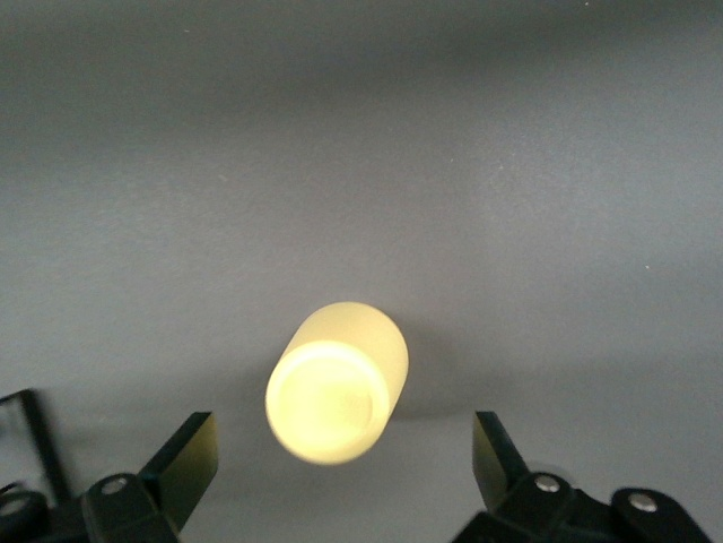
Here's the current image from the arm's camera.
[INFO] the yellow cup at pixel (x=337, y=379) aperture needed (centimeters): 6
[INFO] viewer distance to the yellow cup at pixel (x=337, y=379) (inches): 8
